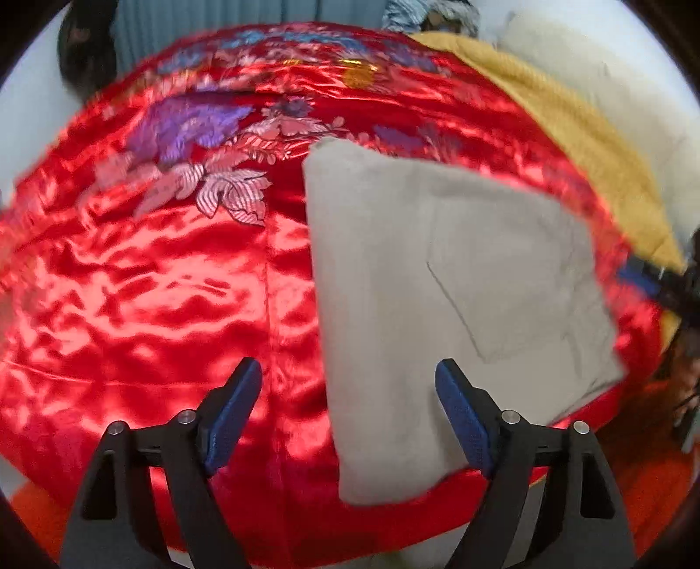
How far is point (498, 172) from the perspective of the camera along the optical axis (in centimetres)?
29.6

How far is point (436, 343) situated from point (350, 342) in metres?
0.051

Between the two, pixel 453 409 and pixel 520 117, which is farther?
pixel 520 117

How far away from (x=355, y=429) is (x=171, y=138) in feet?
1.125

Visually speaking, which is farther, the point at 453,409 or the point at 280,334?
the point at 280,334

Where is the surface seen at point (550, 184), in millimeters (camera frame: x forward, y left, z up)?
(319, -325, 169)

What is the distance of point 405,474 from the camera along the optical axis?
0.116 meters

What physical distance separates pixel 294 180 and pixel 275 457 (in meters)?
0.207

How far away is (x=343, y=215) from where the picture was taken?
0.178 m

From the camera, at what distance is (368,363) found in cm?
14.2

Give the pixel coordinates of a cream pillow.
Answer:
[612, 87]

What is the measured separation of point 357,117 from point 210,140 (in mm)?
182

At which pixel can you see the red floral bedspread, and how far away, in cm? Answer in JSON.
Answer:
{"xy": [152, 285], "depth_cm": 15.5}

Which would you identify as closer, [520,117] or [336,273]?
[336,273]

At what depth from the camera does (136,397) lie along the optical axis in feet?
0.390

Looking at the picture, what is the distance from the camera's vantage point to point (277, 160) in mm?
231

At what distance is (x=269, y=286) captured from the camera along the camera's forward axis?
6.56 inches

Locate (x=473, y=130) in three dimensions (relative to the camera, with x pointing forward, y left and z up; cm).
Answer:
(34.6, -20.2, 25.6)

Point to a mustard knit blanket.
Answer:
[568,122]

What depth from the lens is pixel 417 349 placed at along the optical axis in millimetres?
148
